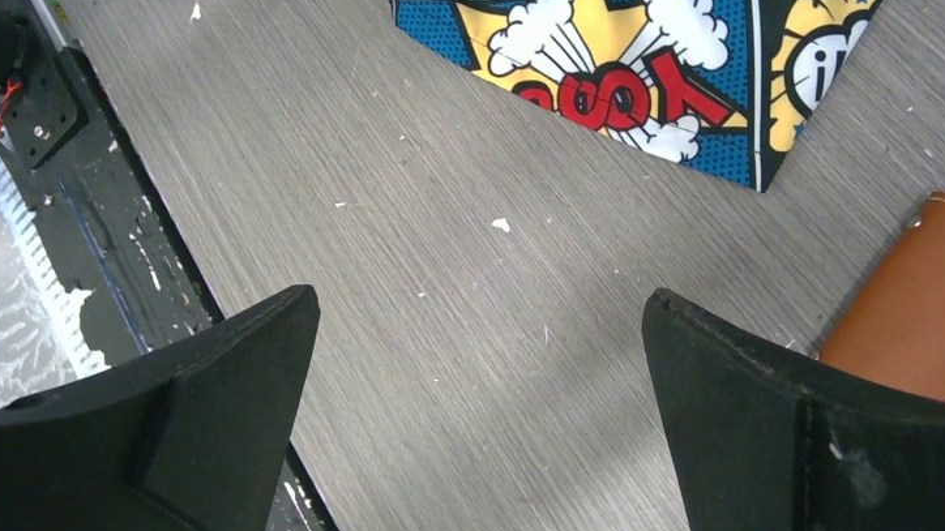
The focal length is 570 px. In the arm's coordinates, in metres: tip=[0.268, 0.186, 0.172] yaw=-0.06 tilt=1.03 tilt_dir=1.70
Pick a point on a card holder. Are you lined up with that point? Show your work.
Card holder: pixel (941, 329)
Spot straight below the gripper: (572, 299)
Error right in the image ≈ 0.155 m
Error up in the image ≈ -0.014 m
Image right, in the arm's axes = (cos(yaw), sin(yaw)) = (cos(-0.06), sin(-0.06)) = (0.998, -0.060)
Image up, in the arm's axes = (-sin(yaw), cos(yaw)) = (0.060, 0.998)
Move = error right · image right + error up · image up = 0.155 · (0.998, -0.060) + (-0.014) · (0.060, 0.998) = (0.154, -0.023) m
New position = tip + move = (0.268, 0.186) + (0.154, -0.023) = (0.422, 0.163) m
Length of the move = √(0.154² + (-0.023)²) = 0.156 m
Lined up (within 0.02 m)? 0.156 ≥ 0.02, so no
